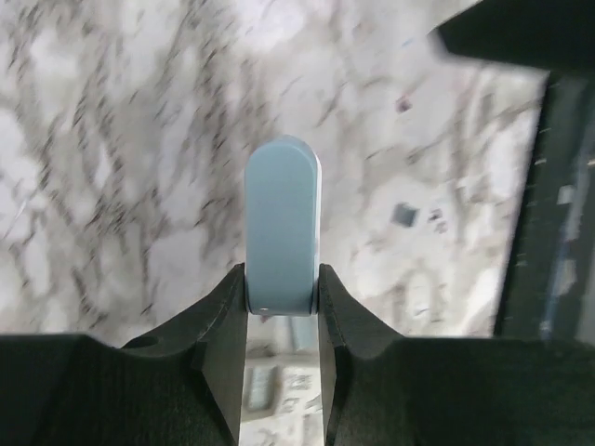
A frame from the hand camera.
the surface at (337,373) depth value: 3.2 centimeters.
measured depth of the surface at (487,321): 30.3 centimeters.
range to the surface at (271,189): 10.8 centimeters.
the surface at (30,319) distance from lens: 15.1 centimeters.
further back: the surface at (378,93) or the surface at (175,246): The surface at (378,93).
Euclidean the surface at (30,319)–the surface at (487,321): 31.2 centimeters.
